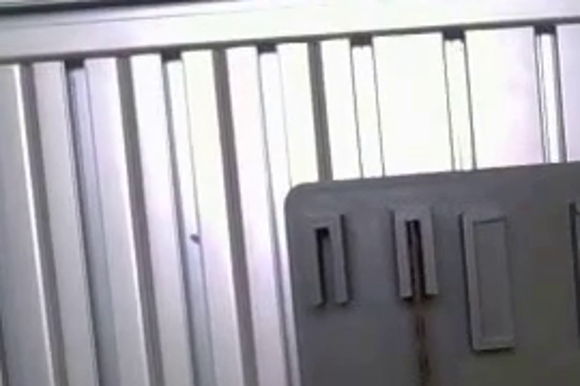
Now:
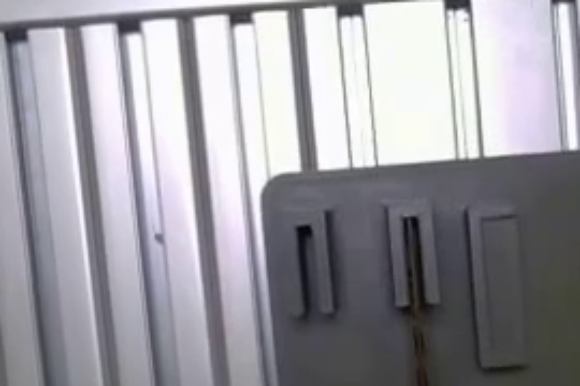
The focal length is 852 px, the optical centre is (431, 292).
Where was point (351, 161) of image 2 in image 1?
[361, 172]
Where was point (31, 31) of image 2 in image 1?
[87, 60]
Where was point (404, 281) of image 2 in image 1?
[408, 276]
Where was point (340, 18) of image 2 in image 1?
[352, 48]
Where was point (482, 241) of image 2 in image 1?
[475, 241]
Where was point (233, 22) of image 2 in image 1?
[259, 52]
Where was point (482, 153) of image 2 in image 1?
[474, 165]
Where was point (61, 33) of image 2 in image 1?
[113, 62]
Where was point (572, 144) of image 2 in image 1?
[553, 156]
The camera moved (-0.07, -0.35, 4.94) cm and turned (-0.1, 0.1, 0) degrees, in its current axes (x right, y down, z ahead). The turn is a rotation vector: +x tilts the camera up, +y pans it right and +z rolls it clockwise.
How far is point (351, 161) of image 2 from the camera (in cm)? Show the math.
Match in image 1: (361, 172)
Lens distortion: small
Without the rotation = (361, 172) rotated by (0.1, -0.1, 0) degrees = (359, 170)
Disparity in y = 170 - 161 = 9 px, too small to triangulate
Depth by eye ~ 31.0 cm
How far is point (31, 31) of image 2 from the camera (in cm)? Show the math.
Match in image 1: (87, 60)
Lens distortion: small
Without the rotation = (87, 60) rotated by (0.1, -0.1, 0) degrees = (85, 58)
Disparity in x = 85 - 31 = 54 px
Pixels from centre = 85 - 431 = -346 px
Depth = (focal length * move right - pixels from centre * move ahead) / disparity = (852 * (-0.07) - (-346) * 4.94) / 54 = (-59.64 - (-1709.24)) / 54 = 1649.6 / 54 = 30.5 cm
